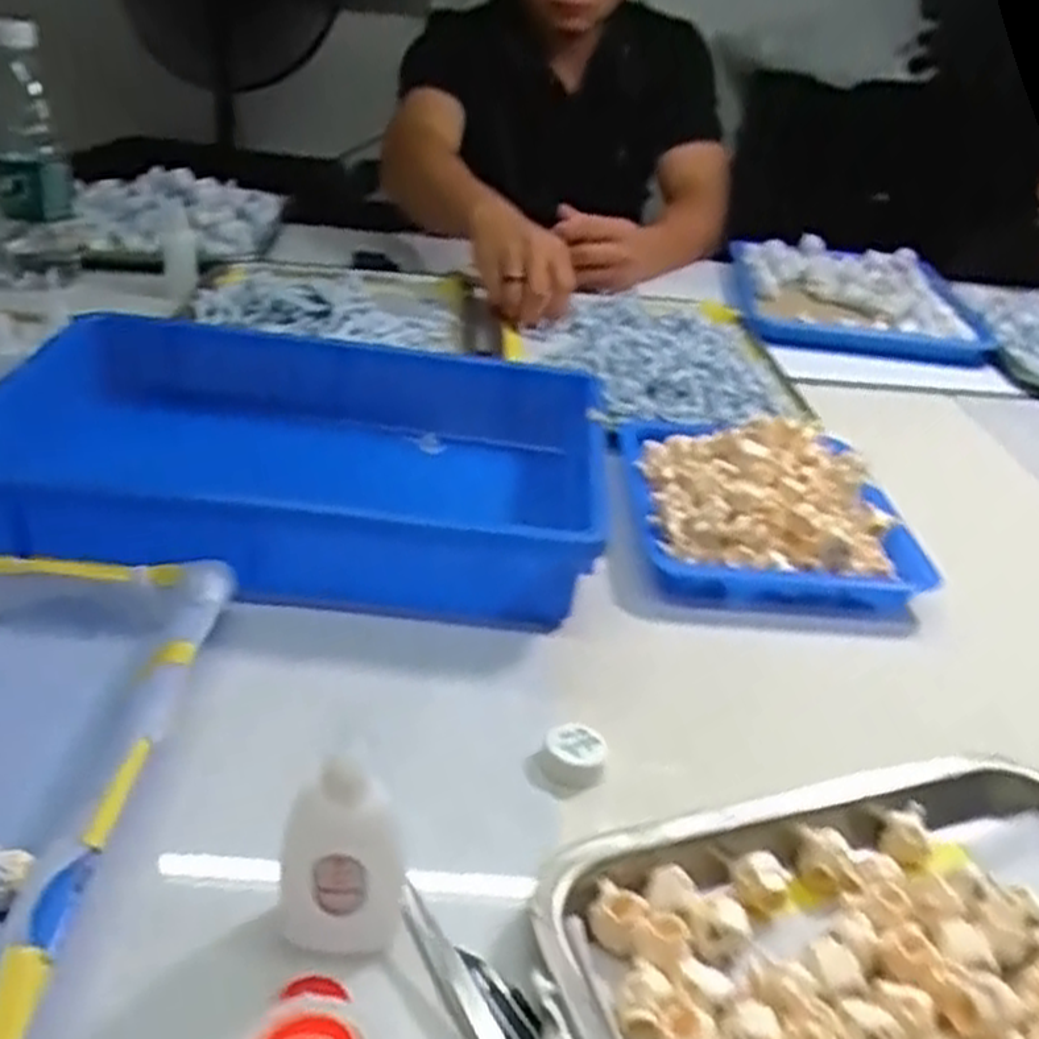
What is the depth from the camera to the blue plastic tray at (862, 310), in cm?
116.6
